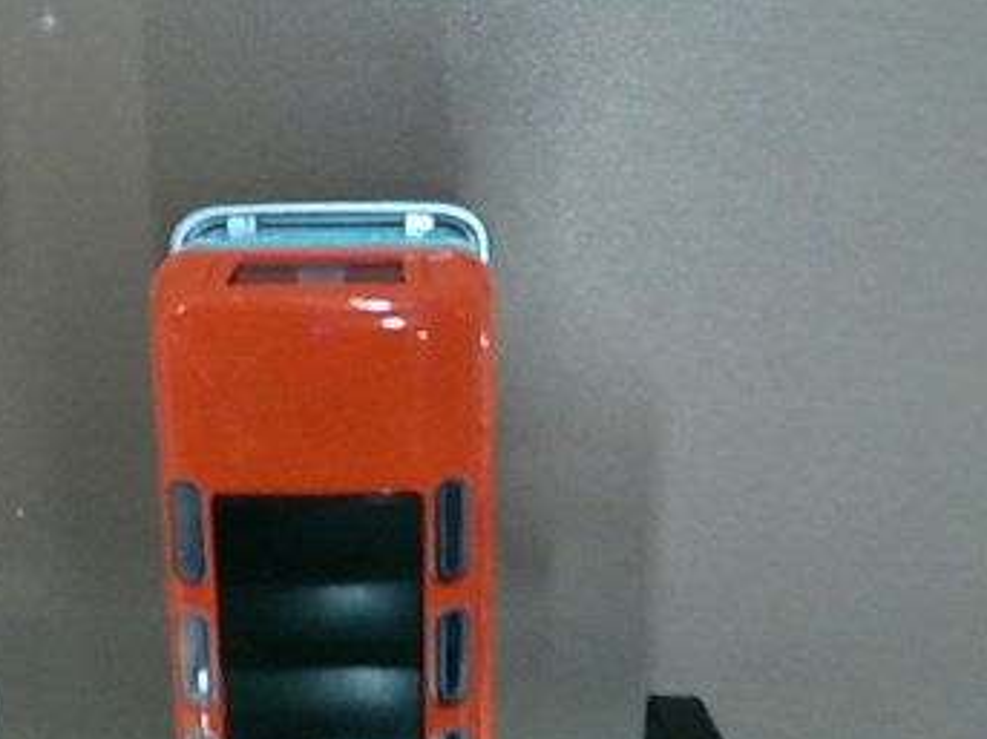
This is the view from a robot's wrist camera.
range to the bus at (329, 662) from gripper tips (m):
0.027
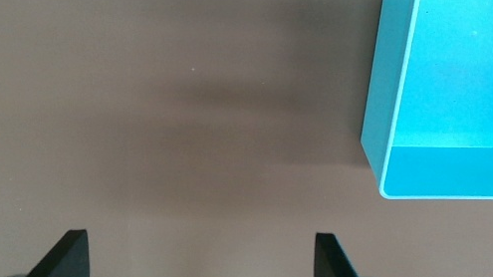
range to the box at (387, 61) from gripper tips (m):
0.317
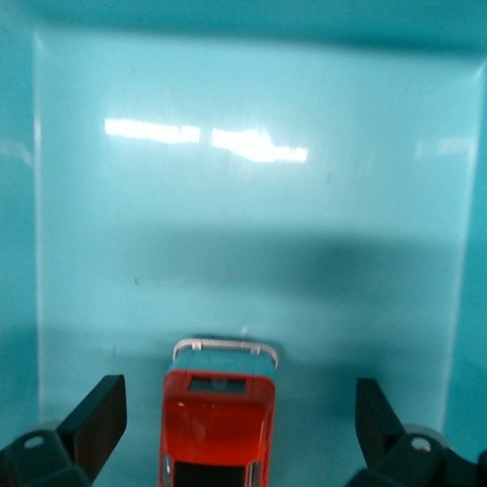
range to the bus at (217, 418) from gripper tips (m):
0.017
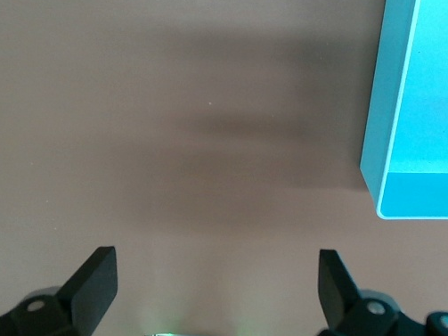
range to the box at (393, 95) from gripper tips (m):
0.293
